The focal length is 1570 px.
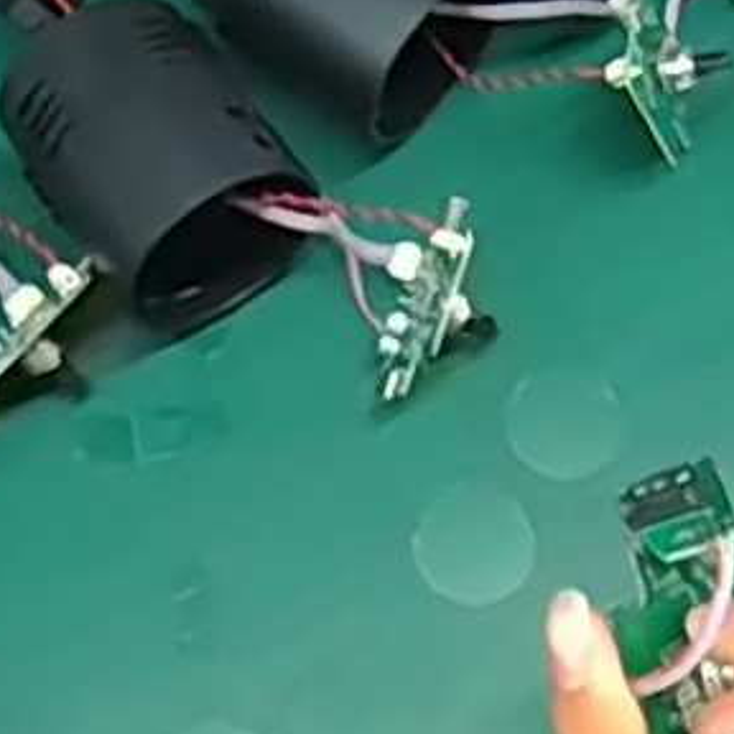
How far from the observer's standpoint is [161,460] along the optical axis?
1.309 ft

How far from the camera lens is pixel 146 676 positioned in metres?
0.38

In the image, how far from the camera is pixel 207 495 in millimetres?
396

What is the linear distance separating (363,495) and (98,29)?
0.431 ft

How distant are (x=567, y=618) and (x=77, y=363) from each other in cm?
19.7

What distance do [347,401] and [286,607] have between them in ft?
0.17

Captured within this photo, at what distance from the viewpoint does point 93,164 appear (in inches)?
14.72

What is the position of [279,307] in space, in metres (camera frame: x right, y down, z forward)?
(-0.023, -0.016, 0.410)

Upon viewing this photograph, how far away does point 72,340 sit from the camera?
1.330 ft

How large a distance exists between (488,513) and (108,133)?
130mm

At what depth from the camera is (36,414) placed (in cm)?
40.5

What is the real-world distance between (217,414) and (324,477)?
1.25 inches

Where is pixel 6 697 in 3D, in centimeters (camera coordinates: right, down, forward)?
(-8.3, 7.6, 38.3)

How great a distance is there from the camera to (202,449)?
399 millimetres

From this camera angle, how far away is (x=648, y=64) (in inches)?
15.71

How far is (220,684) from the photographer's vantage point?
379 mm

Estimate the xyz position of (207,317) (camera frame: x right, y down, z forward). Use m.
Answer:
(-0.041, -0.013, 0.408)
